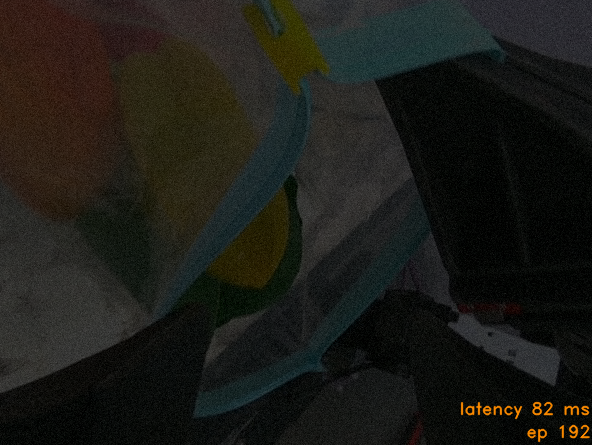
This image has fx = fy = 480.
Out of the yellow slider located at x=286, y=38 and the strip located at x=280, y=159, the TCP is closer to the strip.
